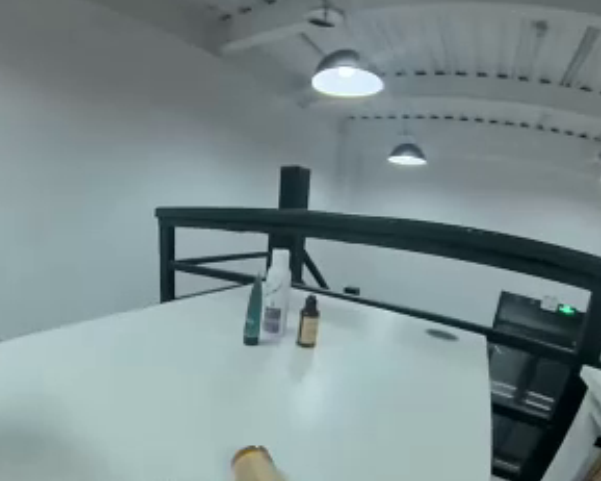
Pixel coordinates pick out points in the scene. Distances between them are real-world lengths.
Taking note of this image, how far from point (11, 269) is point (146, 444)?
7.520 feet

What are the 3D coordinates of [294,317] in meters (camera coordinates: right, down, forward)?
(-0.010, 0.150, 0.613)

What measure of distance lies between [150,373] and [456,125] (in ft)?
20.369

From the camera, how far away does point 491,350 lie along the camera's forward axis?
17.381 feet

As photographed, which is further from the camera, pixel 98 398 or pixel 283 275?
pixel 283 275

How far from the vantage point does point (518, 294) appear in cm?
513.0

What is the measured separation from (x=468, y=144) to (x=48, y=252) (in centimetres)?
600.0

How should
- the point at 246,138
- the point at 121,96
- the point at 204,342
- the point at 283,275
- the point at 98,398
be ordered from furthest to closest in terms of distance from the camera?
1. the point at 246,138
2. the point at 121,96
3. the point at 283,275
4. the point at 204,342
5. the point at 98,398

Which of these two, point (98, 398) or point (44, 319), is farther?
point (44, 319)

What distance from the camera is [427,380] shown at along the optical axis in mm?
402

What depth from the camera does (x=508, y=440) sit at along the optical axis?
2973mm

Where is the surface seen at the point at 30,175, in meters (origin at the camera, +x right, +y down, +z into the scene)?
(-1.780, -0.566, 1.720)

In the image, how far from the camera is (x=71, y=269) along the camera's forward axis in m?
2.003

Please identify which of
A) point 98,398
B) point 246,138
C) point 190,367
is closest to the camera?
point 98,398

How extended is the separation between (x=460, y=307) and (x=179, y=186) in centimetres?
478.9

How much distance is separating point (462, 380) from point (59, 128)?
2632 millimetres

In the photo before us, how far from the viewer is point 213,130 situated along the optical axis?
320.7cm

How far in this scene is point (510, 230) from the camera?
497.0cm

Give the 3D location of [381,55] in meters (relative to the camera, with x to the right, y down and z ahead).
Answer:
(0.988, -2.200, 3.713)

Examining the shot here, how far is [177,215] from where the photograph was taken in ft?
3.894

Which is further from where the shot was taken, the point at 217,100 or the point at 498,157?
the point at 498,157

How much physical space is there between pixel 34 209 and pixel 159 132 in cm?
126.8

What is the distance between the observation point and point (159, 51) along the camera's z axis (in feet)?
8.384
